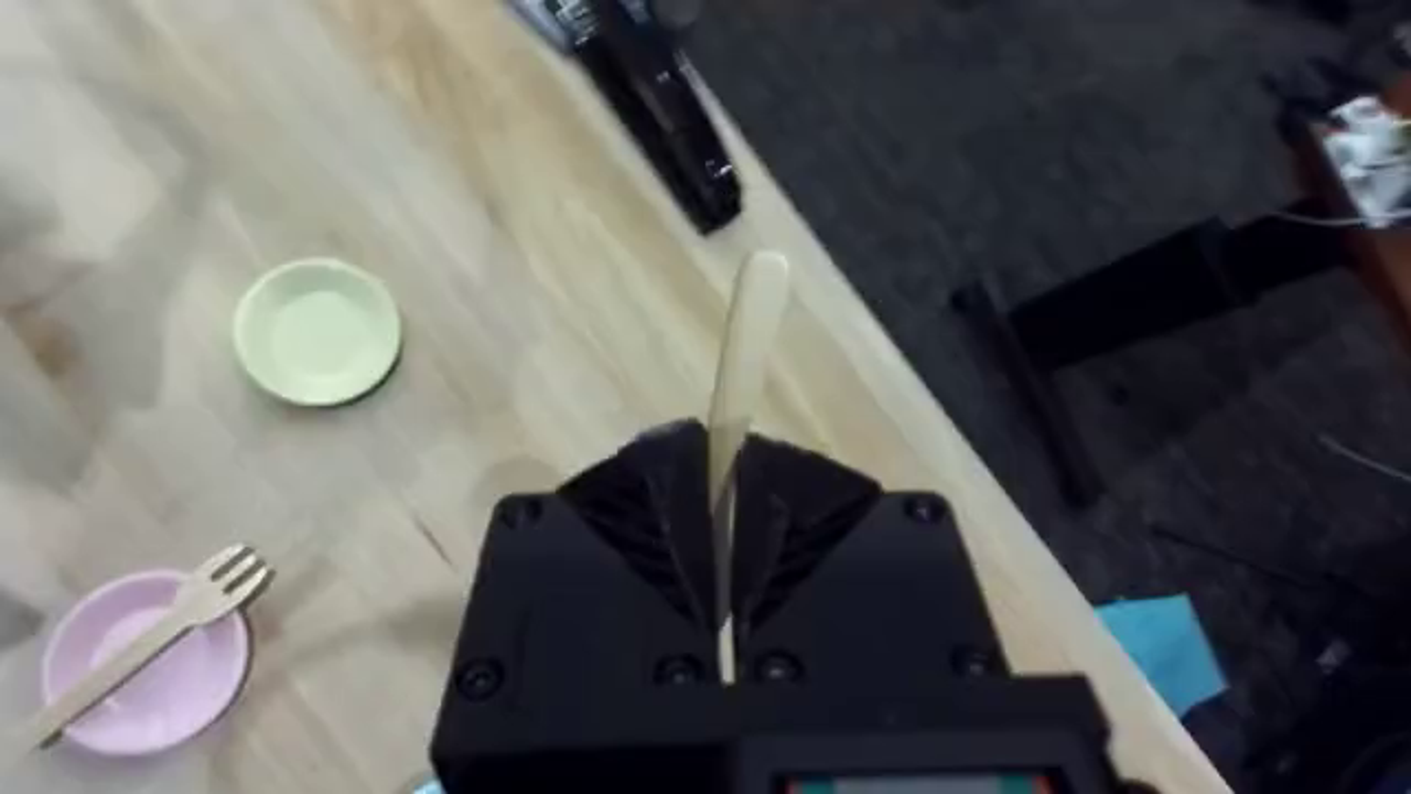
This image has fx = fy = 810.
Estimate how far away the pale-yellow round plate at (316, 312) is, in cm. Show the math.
Physical size: about 7.9 cm
Edges: (317, 259), (317, 404)
Size in the image = 404 - 259 = 145 px
Depth = focal length * physical size / size in the image = 810 * 7.9 / 145 = 44.1 cm
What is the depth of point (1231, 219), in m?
2.122
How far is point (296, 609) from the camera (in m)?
0.403
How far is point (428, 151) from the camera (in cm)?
47.8
